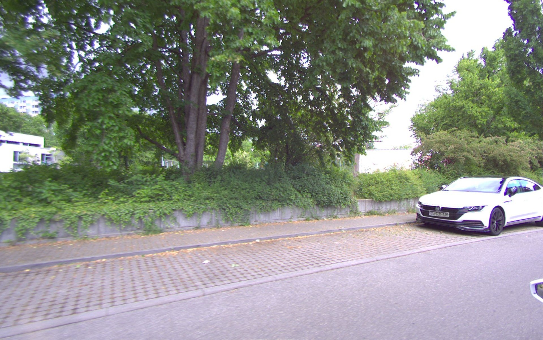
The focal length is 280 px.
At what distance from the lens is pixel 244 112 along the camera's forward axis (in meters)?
12.5

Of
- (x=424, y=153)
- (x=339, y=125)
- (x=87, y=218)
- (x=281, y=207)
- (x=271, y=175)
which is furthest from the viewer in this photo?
(x=424, y=153)

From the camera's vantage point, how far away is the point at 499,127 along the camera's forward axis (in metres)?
19.0

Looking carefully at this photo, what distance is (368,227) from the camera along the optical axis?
7428mm

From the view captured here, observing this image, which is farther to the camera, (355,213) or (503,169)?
(503,169)

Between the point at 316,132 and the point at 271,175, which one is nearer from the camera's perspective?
the point at 271,175

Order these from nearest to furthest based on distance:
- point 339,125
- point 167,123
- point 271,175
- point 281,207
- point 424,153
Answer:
point 281,207 < point 271,175 < point 339,125 < point 167,123 < point 424,153

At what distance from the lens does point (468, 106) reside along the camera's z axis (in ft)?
61.8

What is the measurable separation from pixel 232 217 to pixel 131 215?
7.79 feet

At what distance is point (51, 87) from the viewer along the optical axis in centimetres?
958

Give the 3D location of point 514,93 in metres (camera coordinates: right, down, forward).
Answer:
(9.32, -2.92, 10.77)

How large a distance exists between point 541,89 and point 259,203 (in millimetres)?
10954

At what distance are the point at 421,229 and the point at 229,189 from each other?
17.1ft

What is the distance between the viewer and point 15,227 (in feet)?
16.6

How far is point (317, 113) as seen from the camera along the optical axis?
37.5ft

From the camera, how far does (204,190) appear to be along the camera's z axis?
729 centimetres

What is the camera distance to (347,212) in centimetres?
896

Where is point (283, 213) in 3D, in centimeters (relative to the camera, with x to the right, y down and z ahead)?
(28, 114, 806)

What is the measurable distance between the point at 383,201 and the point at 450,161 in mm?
6553

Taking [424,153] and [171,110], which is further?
[424,153]

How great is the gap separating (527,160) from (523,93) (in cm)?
804

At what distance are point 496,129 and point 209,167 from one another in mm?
20618

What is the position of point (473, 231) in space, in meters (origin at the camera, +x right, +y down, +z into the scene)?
(5.00, 1.41, 6.96)
